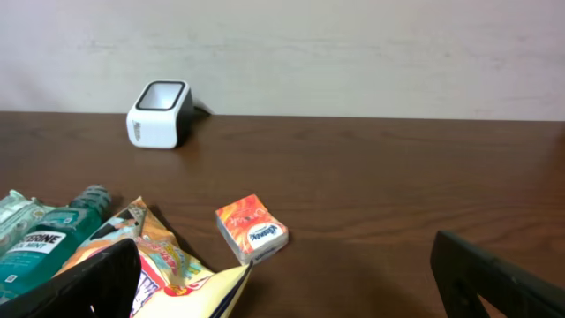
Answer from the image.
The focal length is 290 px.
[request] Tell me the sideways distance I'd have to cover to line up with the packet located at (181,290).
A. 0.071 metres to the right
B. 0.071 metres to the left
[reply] B. 0.071 metres to the left
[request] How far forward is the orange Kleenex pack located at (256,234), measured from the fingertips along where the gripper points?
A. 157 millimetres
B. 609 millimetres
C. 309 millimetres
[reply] A. 157 millimetres
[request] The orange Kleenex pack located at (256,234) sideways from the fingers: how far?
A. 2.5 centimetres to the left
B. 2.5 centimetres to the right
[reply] A. 2.5 centimetres to the left
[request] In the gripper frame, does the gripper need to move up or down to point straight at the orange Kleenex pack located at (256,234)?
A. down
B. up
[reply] A. down
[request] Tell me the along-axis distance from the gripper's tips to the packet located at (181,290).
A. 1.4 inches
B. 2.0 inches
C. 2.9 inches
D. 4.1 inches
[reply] C. 2.9 inches
